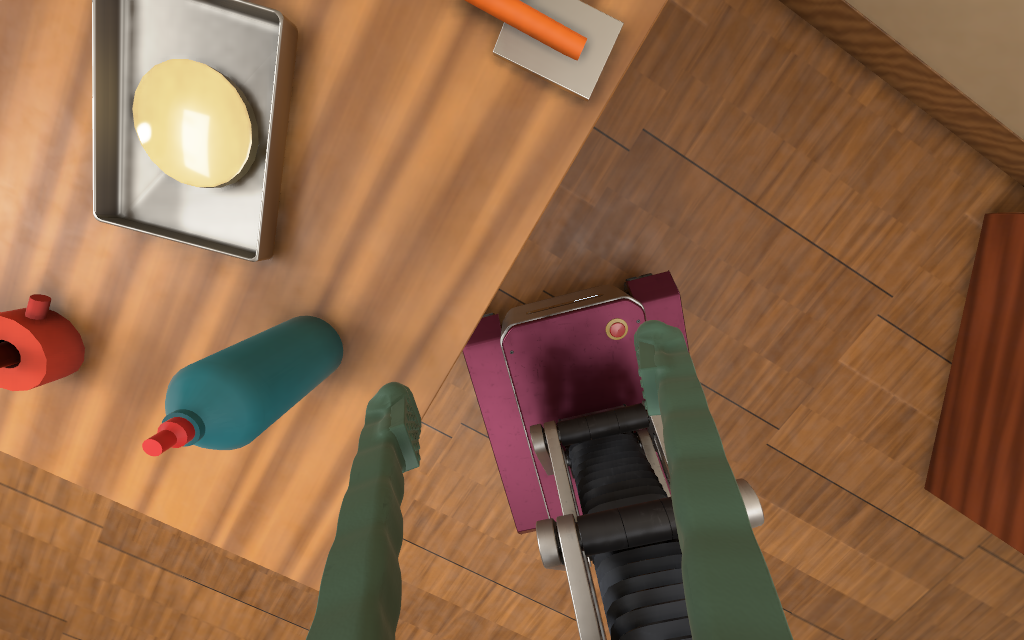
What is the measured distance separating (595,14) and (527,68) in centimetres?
5.9

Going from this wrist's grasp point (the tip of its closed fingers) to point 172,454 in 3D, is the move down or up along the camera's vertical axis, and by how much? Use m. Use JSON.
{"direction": "down", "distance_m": 0.108}

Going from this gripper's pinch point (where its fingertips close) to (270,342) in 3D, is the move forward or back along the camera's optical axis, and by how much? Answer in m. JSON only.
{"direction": "forward", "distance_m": 0.104}

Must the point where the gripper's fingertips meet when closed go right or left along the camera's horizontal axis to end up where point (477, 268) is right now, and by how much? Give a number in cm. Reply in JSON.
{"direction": "left", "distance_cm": 3.5}

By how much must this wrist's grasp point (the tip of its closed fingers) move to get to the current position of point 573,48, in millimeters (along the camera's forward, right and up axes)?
(108, 39, 220)

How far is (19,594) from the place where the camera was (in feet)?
4.54

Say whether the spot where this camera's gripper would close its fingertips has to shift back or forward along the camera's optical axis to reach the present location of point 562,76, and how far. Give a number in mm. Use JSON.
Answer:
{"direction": "forward", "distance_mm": 118}

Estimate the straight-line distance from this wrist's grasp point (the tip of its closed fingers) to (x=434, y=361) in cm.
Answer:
20.1

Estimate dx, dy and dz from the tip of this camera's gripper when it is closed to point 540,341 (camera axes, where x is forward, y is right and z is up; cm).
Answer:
(67.7, 5.7, -2.2)

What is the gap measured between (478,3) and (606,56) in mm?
98

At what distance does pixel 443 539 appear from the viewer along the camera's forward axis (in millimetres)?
1308

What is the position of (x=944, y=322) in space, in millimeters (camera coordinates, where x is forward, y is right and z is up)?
(1103, 1226, -7)

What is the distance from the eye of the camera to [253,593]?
137.4 centimetres

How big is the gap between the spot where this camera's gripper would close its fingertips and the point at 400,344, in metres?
0.21

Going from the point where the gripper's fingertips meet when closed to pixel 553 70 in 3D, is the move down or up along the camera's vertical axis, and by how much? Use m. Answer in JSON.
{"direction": "up", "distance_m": 0.210}

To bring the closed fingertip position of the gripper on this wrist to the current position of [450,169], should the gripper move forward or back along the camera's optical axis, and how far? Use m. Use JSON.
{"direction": "forward", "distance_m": 0.143}

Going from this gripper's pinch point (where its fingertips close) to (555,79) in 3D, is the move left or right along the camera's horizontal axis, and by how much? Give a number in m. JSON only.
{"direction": "right", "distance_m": 0.027}

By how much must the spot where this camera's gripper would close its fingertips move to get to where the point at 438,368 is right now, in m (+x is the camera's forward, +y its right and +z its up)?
(0.187, -0.073, -0.020)

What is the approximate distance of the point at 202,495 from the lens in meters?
0.40

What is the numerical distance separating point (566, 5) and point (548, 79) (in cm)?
4.9
